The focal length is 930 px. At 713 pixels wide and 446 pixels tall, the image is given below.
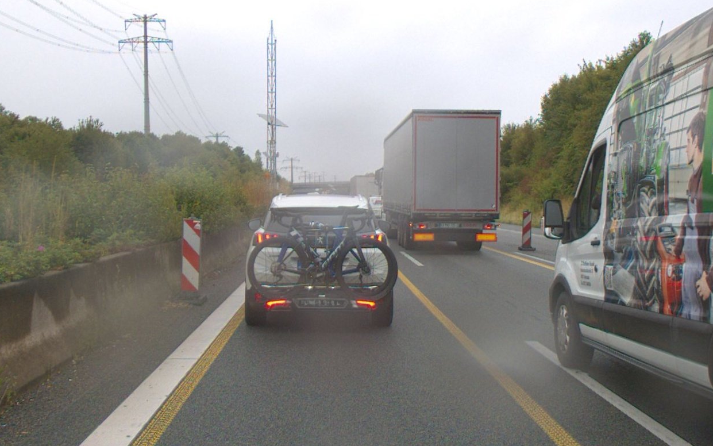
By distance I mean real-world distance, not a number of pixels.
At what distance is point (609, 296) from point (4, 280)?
5012mm

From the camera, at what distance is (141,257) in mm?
12530

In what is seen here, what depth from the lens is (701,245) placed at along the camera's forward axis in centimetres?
574

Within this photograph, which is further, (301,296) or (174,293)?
(174,293)

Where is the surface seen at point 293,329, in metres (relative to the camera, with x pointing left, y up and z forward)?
(0.67, -1.09, 9.98)

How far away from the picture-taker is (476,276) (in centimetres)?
1897

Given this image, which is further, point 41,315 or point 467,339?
point 467,339

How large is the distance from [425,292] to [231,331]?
5445 millimetres

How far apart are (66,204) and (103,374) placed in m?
5.15

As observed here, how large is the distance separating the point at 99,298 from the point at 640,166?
603cm

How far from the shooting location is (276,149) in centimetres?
6078

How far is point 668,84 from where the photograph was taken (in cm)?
654

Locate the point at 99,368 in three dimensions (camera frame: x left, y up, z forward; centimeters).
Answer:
(234, -126, 847)

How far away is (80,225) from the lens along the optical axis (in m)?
12.6

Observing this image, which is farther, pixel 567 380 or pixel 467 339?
pixel 467 339

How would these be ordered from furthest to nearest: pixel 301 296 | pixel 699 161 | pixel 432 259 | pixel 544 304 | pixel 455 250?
pixel 455 250, pixel 432 259, pixel 544 304, pixel 301 296, pixel 699 161

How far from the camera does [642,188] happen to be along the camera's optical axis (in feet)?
22.4

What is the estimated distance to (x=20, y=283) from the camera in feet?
25.4

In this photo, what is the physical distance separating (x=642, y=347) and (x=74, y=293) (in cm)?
538

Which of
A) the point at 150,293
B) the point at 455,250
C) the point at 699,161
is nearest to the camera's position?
the point at 699,161

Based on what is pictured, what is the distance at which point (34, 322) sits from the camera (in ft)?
25.9

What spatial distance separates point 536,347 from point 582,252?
177 centimetres

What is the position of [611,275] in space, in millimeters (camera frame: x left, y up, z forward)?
(-2042, -399, 7460)
